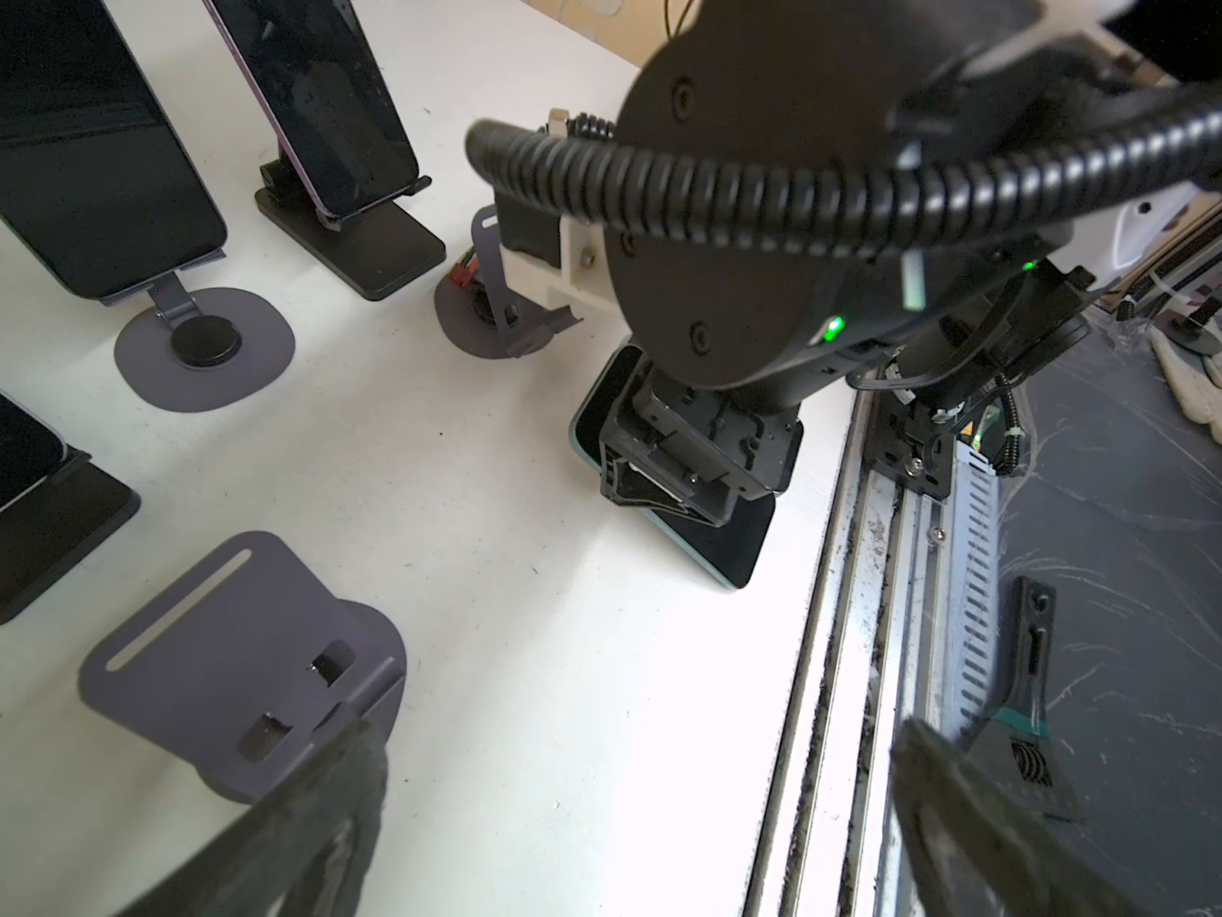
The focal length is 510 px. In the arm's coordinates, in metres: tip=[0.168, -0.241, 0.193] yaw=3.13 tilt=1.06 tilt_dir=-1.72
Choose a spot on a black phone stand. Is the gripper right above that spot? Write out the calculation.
Black phone stand: at (379, 250)
Where the gripper would land: (544, 791)
Error right in the picture: about -0.146 m
Error up in the picture: about 0.301 m
Picture right, in the arm's axes = (cos(yaw), sin(yaw)) = (cos(3.13), sin(3.13)) = (-1.000, 0.012)
Picture up, in the arm's axes = (-sin(yaw), cos(yaw)) = (-0.012, -1.000)
Move = error right * picture right + error up * picture up = -0.146 * (-1.000, 0.012) + 0.301 * (-0.012, -1.000) = (0.142, -0.303) m
Goal = tip + move = (0.168, -0.241) + (0.142, -0.303) = (0.310, -0.544) m
Distance to move = sqrt(0.142^2 + (-0.303)^2) = 0.335 m
Lined up (within 0.02 m)? 0.335 >= 0.02, so no
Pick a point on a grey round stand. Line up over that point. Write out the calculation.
Grey round stand: at (186, 390)
Where the gripper would land: (544, 791)
Error right in the picture: about -0.216 m
Error up in the picture: about 0.178 m
Picture right, in the arm's axes = (cos(yaw), sin(yaw)) = (cos(3.13), sin(3.13)) = (-1.000, 0.012)
Picture up, in the arm's axes = (-sin(yaw), cos(yaw)) = (-0.012, -1.000)
Move = error right * picture right + error up * picture up = -0.216 * (-1.000, 0.012) + 0.178 * (-0.012, -1.000) = (0.214, -0.181) m
Goal = tip + move = (0.168, -0.241) + (0.214, -0.181) = (0.382, -0.422) m
Distance to move = sqrt(0.214^2 + (-0.181)^2) = 0.280 m
Lined up before the move (within 0.02 m)? 0.280 >= 0.02, so no
